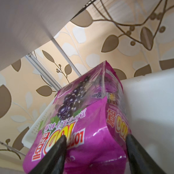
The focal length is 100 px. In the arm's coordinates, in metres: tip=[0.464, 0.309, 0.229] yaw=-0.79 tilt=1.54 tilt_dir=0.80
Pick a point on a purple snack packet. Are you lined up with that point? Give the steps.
Purple snack packet: pixel (82, 113)
Where the gripper would land if it went straight down: (95, 140)
Error right in the picture ≈ -0.008 m
Error up in the picture ≈ 0.025 m
Picture right, in the arm's axes = (cos(yaw), sin(yaw)) = (cos(-0.79), sin(-0.79)) = (0.704, -0.710)
Picture up, in the arm's axes = (-sin(yaw), cos(yaw)) = (0.710, 0.704)
Move = error right × picture right + error up × picture up = -0.008 × (0.704, -0.710) + 0.025 × (0.710, 0.704) = (0.012, 0.023) m
New position = tip + move = (0.464, 0.309) + (0.012, 0.023) = (0.476, 0.332) m
Length of the move = √(0.012² + 0.023²) = 0.026 m
Lined up (within 0.02 m)? 0.026 ≥ 0.02, so no
